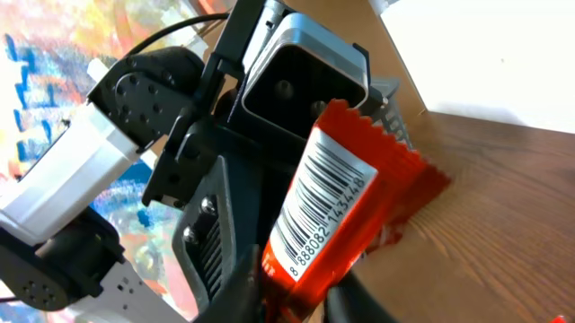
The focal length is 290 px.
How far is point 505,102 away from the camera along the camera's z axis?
658mm

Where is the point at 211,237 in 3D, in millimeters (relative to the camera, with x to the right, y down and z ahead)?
(-32, 34, 128)

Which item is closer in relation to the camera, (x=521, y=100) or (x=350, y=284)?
(x=350, y=284)

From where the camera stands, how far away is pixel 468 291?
1.443ft

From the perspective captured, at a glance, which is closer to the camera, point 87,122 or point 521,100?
point 87,122

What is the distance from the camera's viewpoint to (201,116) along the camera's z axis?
0.481ft

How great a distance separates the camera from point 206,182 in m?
0.134

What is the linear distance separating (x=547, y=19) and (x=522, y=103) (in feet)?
0.637

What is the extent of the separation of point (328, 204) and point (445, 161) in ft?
2.477

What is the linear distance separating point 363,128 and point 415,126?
97.1 cm

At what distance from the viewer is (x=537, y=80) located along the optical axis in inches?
21.86

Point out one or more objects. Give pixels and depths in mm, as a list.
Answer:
- barcode (321,211): 66 mm

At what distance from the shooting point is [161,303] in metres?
0.384

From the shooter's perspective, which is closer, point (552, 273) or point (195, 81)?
point (195, 81)

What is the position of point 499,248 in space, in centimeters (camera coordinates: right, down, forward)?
(34.5, 14.1, 46.2)

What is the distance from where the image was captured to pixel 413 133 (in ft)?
2.997

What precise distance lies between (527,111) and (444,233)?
334 millimetres

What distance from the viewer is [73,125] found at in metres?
0.224
